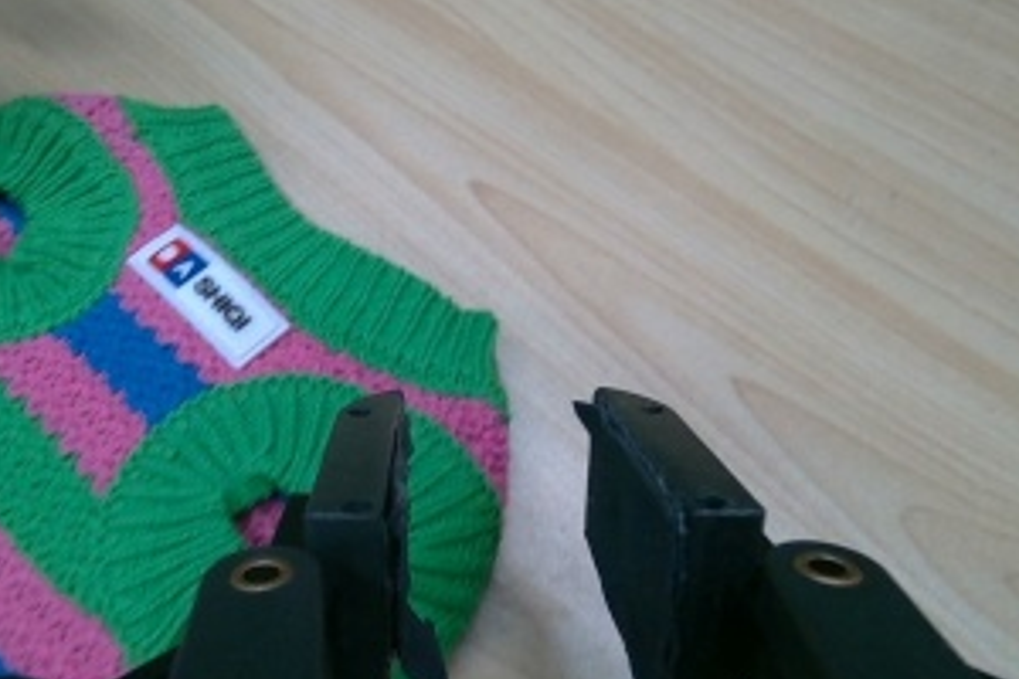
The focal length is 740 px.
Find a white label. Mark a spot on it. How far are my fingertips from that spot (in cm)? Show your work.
Where the fingertips would meet: at (495, 439), depth ≈ 11.2 cm
White label: at (181, 266), depth ≈ 15.9 cm
Ahead = object depth - fingertip depth = 15.9 - 11.2 = 4.7 cm
Right of the fingertips ≈ -6.4 cm
Down from the fingertips ≈ -3.5 cm
Total distance = √(ahead² + right² + down²) = √(4.7² + (-6.4)² + (-3.5)²) = 8.7 cm
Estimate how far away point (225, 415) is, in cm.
14.2
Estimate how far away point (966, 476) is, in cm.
14.3
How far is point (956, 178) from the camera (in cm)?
17.8
